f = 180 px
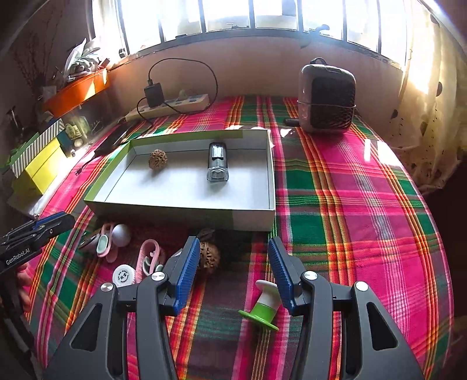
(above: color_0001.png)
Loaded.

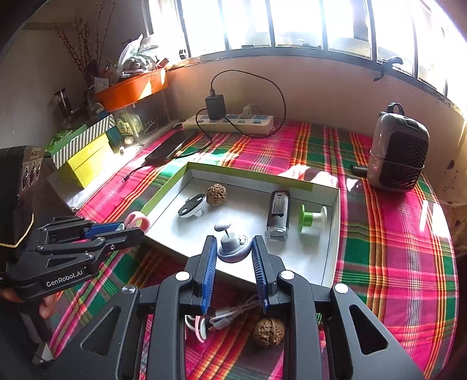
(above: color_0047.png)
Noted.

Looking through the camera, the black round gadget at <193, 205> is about 239 mm away.
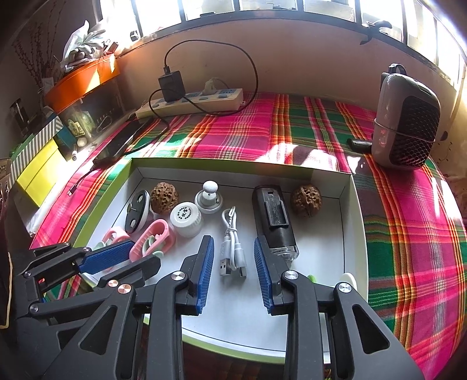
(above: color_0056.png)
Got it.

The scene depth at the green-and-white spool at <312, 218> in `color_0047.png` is 191 mm.
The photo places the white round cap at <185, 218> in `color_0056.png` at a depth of 146 mm.
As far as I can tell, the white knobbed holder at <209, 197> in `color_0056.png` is 156 mm from the camera.
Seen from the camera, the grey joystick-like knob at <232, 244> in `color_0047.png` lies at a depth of 113 mm.
